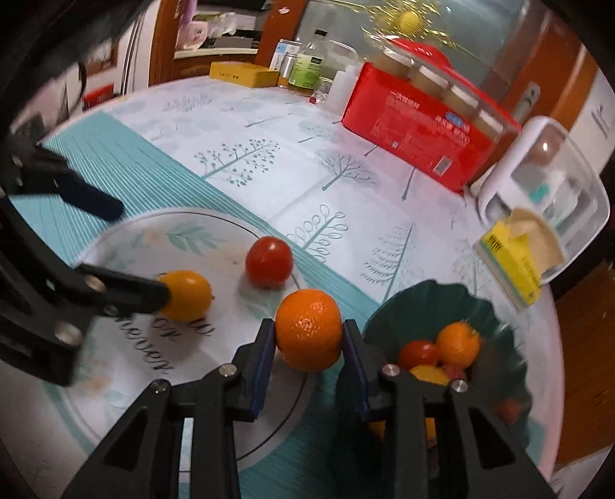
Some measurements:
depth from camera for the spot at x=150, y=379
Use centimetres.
About 10.2 centimetres from the camera.
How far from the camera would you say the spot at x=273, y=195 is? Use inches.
About 8.6 inches.
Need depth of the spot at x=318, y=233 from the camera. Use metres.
Approximately 0.208 metres.
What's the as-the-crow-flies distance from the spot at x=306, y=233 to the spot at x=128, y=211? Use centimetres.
They're about 16.4 centimetres apart.
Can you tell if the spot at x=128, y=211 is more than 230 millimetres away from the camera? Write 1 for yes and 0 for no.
0
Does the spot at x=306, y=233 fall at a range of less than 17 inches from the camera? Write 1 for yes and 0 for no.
1
